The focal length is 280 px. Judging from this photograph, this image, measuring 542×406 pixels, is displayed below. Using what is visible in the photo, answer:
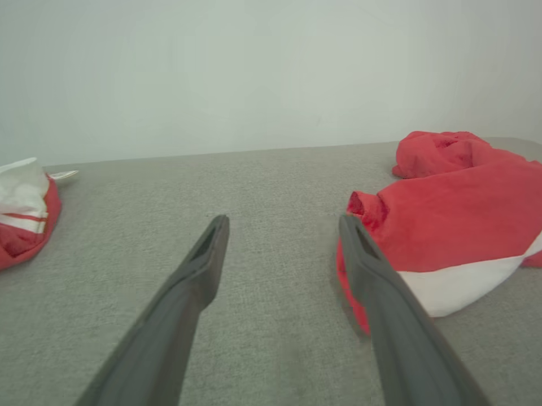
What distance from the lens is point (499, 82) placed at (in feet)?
2.18

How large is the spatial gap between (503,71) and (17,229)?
0.97 metres

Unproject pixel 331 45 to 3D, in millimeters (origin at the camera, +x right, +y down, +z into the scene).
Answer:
(123, -319, 557)

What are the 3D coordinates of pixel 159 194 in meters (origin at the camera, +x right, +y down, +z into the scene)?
(-0.127, -0.009, 0.318)

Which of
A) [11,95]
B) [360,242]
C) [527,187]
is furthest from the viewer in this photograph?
[11,95]

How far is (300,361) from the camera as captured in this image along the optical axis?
0.544ft

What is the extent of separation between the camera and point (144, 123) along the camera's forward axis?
1.840 feet

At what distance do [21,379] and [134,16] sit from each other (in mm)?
540

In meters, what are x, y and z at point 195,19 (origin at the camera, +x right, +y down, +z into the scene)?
(-0.134, -0.326, 0.495)

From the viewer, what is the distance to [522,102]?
2.302ft

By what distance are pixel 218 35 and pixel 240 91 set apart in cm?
10.3

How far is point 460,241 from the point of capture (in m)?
0.22

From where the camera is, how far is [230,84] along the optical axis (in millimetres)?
557

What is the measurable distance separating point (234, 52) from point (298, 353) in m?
0.53

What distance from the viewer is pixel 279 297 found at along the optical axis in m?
0.20

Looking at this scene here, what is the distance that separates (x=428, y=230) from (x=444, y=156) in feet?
0.48

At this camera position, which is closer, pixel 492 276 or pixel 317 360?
pixel 317 360

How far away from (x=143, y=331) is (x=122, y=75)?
22.67 inches

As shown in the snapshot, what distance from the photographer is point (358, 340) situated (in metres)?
0.18

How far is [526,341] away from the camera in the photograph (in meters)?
0.18

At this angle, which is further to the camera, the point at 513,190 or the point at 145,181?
the point at 145,181

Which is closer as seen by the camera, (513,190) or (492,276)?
(492,276)

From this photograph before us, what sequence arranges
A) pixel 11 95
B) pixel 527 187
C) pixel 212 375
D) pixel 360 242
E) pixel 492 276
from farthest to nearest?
pixel 11 95 > pixel 527 187 > pixel 492 276 > pixel 212 375 > pixel 360 242
